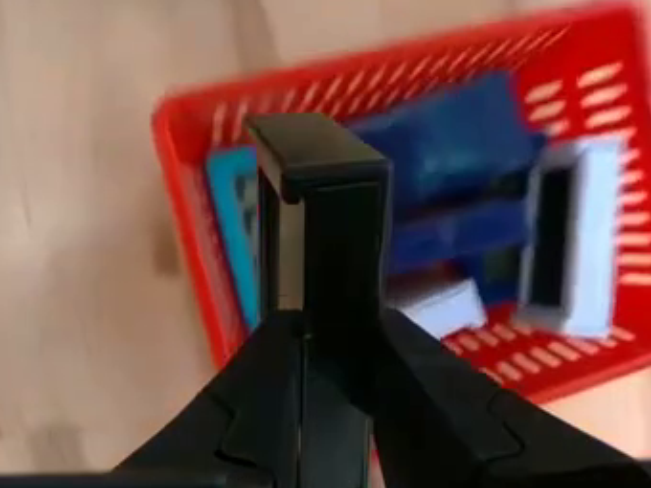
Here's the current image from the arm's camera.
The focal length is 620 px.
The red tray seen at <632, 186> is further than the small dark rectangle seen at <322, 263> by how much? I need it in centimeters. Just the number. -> 11.4
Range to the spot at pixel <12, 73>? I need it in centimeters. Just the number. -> 20.5
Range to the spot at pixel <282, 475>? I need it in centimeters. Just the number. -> 6.7
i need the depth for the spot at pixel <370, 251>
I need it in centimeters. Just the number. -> 9.6
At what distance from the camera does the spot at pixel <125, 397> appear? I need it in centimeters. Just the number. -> 21.8
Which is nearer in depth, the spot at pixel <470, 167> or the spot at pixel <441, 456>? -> spot at pixel <441, 456>
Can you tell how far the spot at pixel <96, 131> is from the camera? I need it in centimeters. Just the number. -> 21.3
